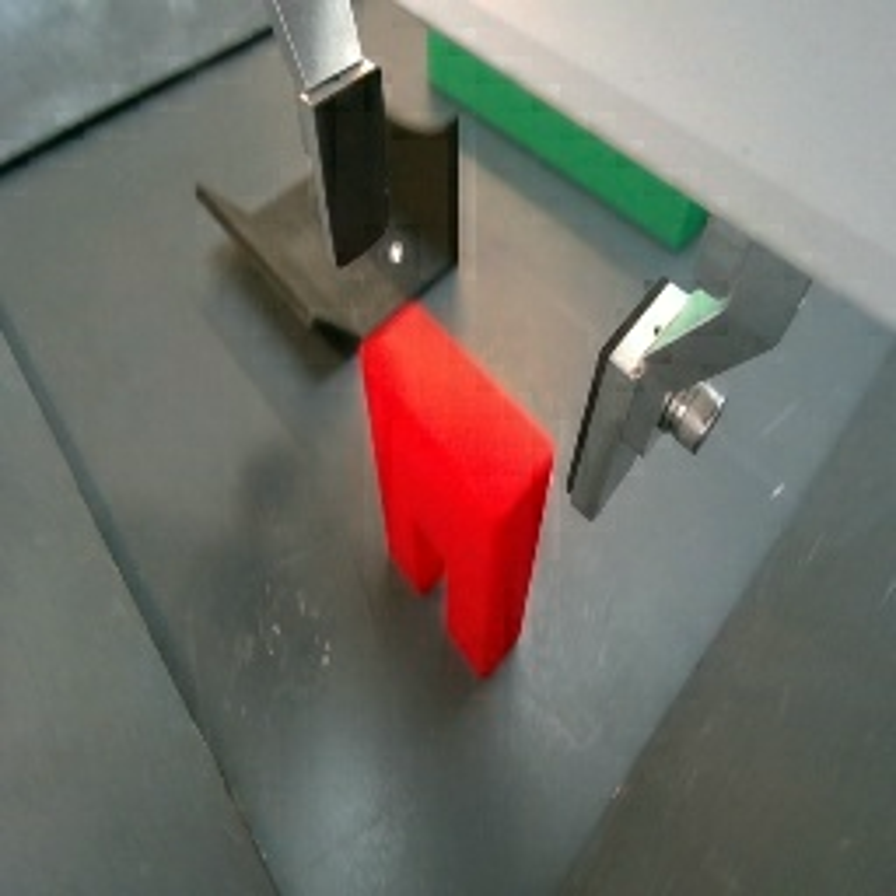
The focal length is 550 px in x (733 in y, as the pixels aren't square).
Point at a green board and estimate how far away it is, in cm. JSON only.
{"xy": [663, 211], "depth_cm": 33.8}
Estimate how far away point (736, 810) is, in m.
0.17
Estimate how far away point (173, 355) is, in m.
0.32
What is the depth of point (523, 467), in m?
0.15
